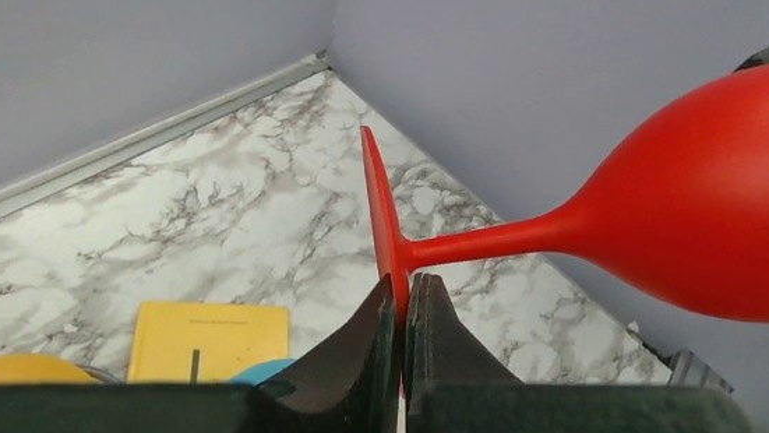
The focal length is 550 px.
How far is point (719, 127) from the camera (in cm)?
14.4
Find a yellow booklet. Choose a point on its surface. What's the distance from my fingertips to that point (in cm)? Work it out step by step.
Where the fingertips would meet: at (409, 286), depth: about 14.9 cm
Yellow booklet: at (187, 342), depth: about 54.6 cm
Forward = object depth - fingertip depth = 54.6 - 14.9 = 39.7 cm
Right of the fingertips: about -24.2 cm
Down from the fingertips: about 10.7 cm
Distance = sqrt(forward^2 + right^2 + down^2) = sqrt(39.7^2 + (-24.2)^2 + 10.7^2) = 47.7 cm
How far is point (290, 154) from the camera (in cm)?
75.6
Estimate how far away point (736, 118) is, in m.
0.14
